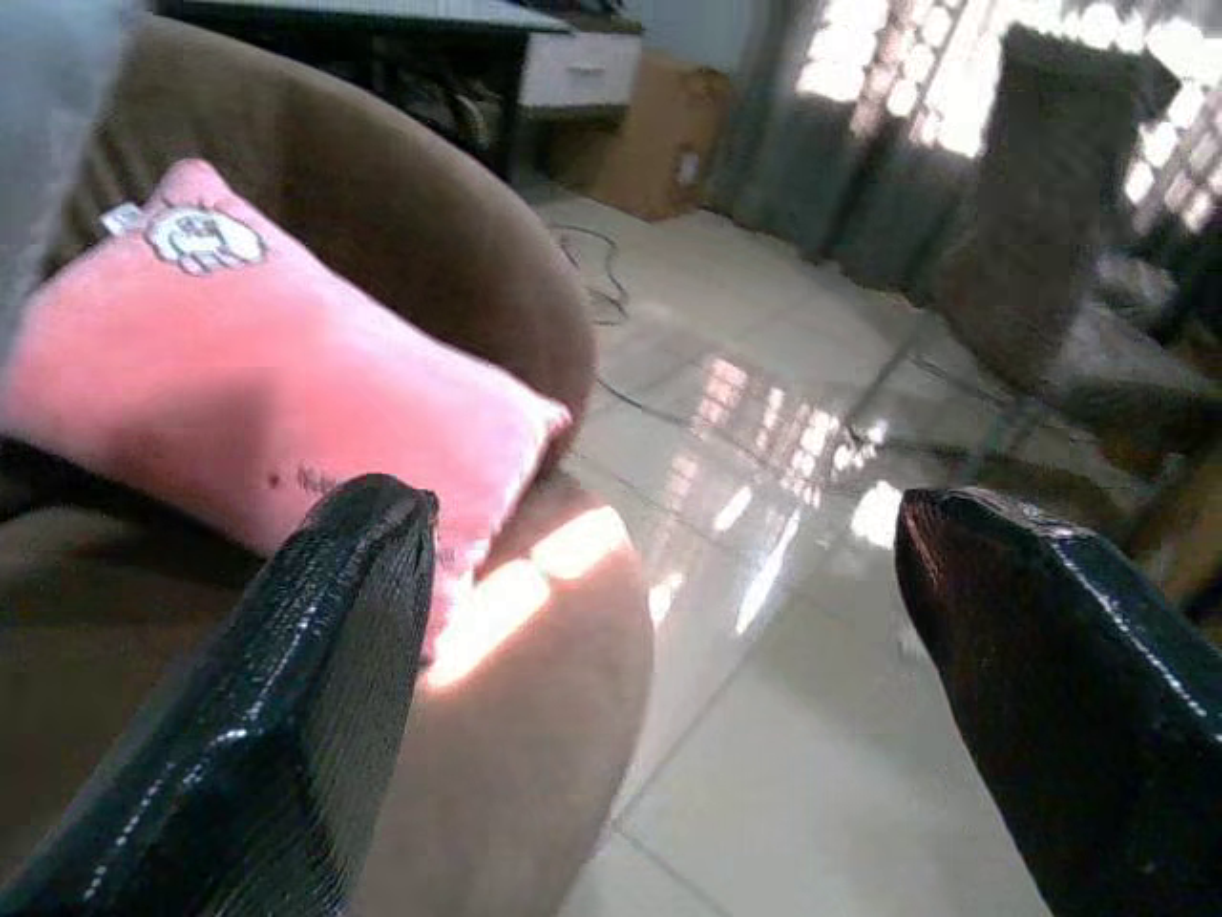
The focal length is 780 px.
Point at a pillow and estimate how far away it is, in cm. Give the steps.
Pixel: (197, 363)
Edges: (63, 271), (494, 534)
Apparent span = √((494 − 63)² + (534 − 271)²) = 505 px
Actual span ≈ 34.7 cm
Distance from the camera = focal length × actual span / apparent span = 780 × 34.7 / 505 = 53.6 cm
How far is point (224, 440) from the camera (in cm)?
52.9
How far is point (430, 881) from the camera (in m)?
0.43
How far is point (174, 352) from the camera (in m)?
0.53
